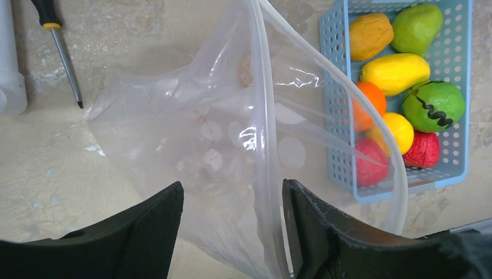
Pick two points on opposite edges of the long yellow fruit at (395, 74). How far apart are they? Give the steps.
Physical size ≈ 6.2 cm
Edge pixels: (387, 55), (403, 92)
Size in pixels = √((403 − 387)² + (92 − 55)²) = 40 px
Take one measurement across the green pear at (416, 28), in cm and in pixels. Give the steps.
Physical size ≈ 6.4 cm
Edge pixels: (396, 16), (434, 38)
Size in pixels = √((434 − 396)² + (38 − 16)²) = 44 px
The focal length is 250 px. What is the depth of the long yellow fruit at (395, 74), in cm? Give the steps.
Depth = focal length × physical size ÷ size in pixels = 250 × 6.2 ÷ 40 = 38.8 cm
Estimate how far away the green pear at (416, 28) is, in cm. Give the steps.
Depth = focal length × physical size ÷ size in pixels = 250 × 6.4 ÷ 44 = 36.4 cm
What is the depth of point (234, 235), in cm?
38.9
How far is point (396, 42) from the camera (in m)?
0.391
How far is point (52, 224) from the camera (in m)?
0.336
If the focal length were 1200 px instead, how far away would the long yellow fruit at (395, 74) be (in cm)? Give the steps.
Depth = focal length × physical size ÷ size in pixels = 1200 × 6.2 ÷ 40 = 186.0 cm
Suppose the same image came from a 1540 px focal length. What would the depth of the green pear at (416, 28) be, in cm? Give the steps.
Depth = focal length × physical size ÷ size in pixels = 1540 × 6.4 ÷ 44 = 224.0 cm
